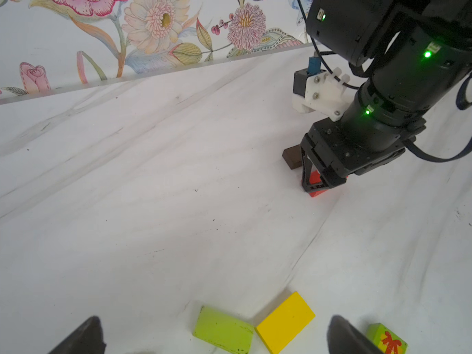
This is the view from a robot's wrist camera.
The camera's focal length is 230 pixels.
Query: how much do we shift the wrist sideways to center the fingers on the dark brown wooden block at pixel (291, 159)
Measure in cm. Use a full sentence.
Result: I need to move sideways to line up with the dark brown wooden block at pixel (291, 159), and the move is 12.0 centimetres right.
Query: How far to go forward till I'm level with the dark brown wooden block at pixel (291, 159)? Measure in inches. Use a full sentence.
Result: Depth-wise, along the approach, the dark brown wooden block at pixel (291, 159) lies in front of the fingers by 11.0 inches.
